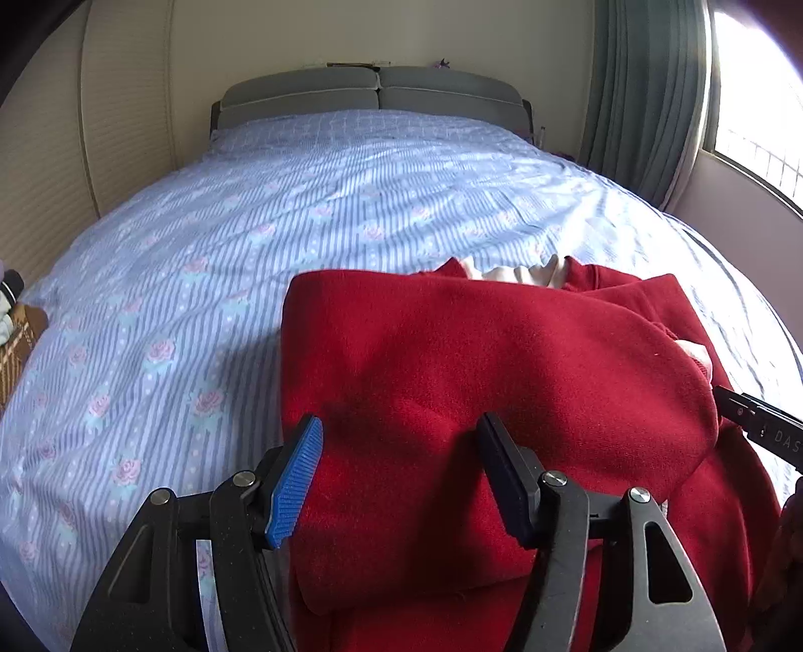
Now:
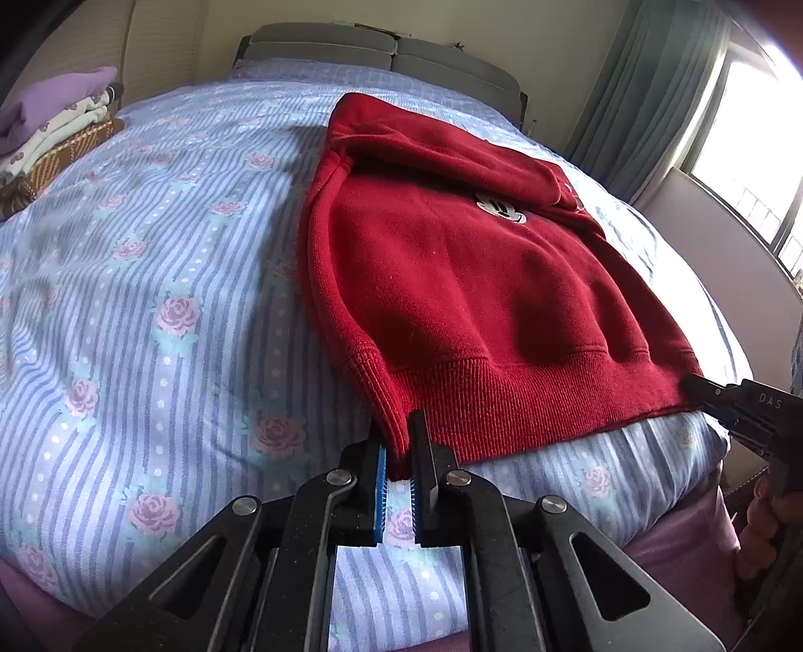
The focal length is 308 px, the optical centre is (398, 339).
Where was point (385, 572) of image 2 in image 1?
out of view
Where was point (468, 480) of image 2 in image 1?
on the gripper
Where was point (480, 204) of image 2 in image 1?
hidden
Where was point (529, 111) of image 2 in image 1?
[535, 118]
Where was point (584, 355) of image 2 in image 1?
out of view
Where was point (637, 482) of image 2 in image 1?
out of view
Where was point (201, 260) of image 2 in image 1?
out of view
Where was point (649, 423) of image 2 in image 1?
out of view
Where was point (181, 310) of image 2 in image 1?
moved
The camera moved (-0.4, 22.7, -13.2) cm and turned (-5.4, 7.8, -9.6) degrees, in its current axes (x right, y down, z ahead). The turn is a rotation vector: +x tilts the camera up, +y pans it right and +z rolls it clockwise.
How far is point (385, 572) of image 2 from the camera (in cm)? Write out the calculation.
In image 1: out of view, so can't triangulate
Depth ~ 8.5 cm
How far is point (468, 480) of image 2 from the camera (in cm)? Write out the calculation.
In image 1: it moves with the camera, so can't triangulate
Depth ~ 7.5 cm
